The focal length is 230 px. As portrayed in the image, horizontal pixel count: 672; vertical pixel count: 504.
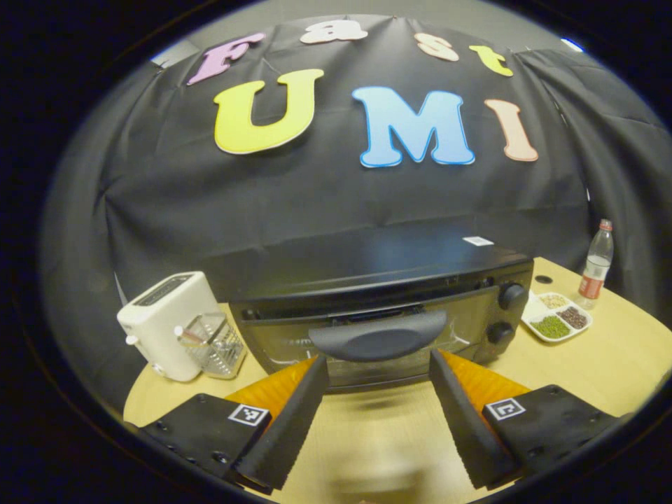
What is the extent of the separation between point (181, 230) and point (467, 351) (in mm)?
764

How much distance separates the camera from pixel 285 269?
11.02 inches

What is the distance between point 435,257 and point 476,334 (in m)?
0.132

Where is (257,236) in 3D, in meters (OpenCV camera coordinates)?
(-0.218, -0.047, 0.589)

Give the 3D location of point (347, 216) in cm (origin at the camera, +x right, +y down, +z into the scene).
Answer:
(2.9, -10.6, 58.3)

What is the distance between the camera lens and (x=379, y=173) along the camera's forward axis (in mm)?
556

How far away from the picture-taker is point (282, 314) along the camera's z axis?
218 millimetres

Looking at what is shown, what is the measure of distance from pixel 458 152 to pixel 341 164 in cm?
35.6

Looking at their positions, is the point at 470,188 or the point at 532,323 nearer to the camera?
the point at 532,323

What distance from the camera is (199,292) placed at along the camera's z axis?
16.38 inches

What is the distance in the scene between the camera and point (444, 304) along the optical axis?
20.3cm

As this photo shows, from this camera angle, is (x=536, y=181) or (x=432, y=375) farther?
(x=536, y=181)

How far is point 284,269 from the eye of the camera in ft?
0.919

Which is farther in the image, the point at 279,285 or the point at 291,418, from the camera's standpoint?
the point at 279,285

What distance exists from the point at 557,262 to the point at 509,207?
15.82 inches

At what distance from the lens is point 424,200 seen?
0.571 metres

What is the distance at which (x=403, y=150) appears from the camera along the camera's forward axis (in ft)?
1.773
